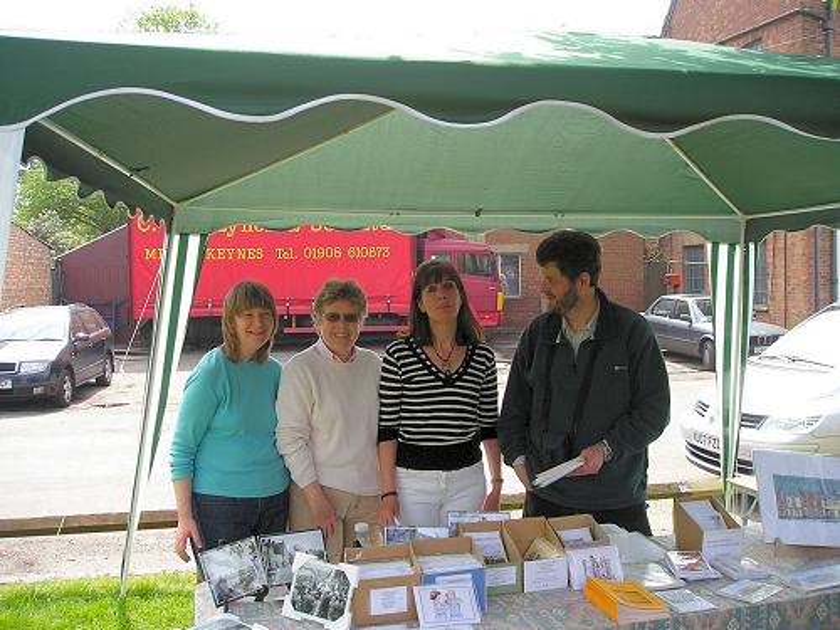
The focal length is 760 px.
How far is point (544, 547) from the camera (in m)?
2.137
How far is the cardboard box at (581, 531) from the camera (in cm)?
220.3
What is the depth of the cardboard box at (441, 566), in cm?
199.8
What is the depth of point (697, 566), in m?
2.199
